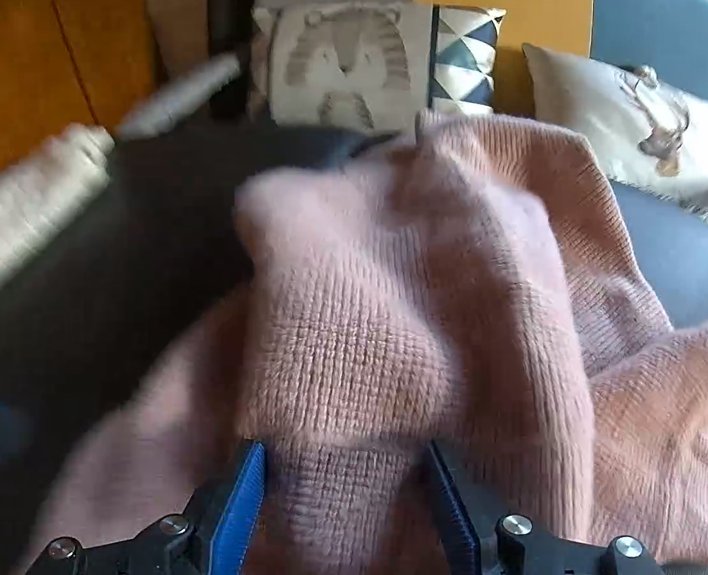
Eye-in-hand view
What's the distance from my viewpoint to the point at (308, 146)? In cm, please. 35.4 cm
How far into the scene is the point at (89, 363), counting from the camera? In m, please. 0.199 m
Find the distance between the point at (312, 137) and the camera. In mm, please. 365 mm
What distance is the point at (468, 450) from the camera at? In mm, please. 107 mm
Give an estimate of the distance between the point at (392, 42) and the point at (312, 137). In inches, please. 17.3 in
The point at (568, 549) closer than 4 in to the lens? yes
